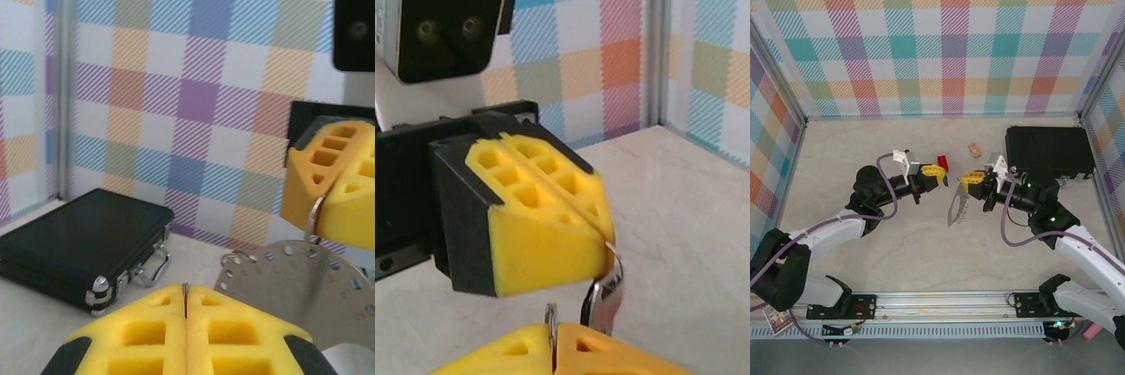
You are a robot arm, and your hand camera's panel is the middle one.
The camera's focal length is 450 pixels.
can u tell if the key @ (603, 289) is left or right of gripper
right
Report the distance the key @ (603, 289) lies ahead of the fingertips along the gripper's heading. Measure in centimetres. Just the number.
4.8
